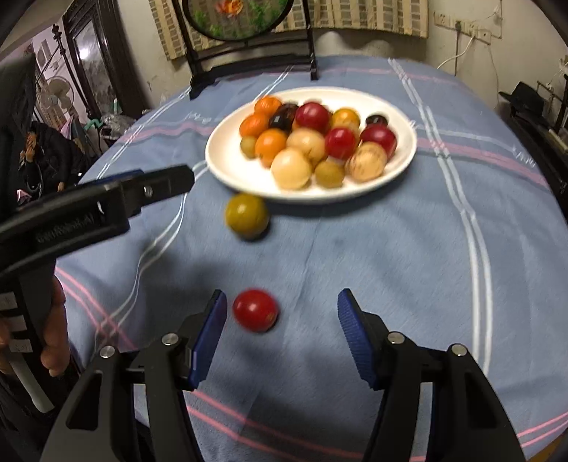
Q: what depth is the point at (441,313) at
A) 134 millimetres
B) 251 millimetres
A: A)
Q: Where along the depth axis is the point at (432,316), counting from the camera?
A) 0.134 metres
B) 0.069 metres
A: A)
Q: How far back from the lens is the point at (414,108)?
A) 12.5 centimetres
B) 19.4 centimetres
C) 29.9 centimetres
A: C)
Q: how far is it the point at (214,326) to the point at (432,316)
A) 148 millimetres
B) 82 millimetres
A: A)
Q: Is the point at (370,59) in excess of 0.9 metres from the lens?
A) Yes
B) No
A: B)
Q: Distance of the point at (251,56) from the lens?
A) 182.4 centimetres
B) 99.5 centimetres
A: B)
